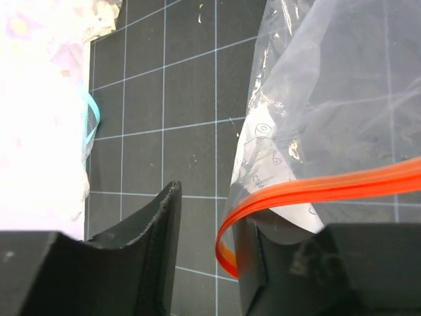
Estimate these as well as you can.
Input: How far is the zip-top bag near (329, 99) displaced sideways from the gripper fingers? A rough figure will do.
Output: right by 14 cm
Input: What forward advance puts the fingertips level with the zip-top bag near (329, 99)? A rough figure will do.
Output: about 15 cm
